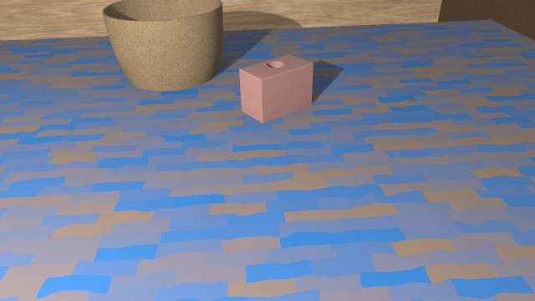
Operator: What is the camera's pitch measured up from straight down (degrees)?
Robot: approximately 58°
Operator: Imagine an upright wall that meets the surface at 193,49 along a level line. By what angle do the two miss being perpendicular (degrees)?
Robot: approximately 84°
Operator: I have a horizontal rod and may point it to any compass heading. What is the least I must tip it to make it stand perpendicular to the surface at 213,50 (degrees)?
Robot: approximately 9°
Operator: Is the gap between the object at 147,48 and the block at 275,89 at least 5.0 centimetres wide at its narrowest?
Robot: yep
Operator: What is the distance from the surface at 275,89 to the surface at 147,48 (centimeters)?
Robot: approximately 15.0 centimetres
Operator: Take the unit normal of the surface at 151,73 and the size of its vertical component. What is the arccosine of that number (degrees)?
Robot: approximately 77°
